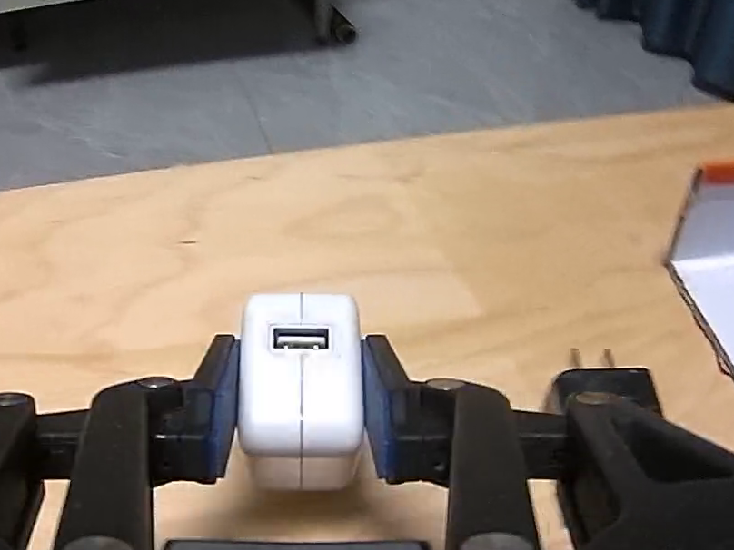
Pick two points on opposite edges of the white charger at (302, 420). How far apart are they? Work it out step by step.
Actual span ≈ 4.1 cm
Edge pixels: (302, 293), (302, 490)
Span in the image = 490 - 293 = 197 px
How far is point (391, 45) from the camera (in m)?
1.330
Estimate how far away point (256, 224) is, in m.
0.280
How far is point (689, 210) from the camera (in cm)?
24.6
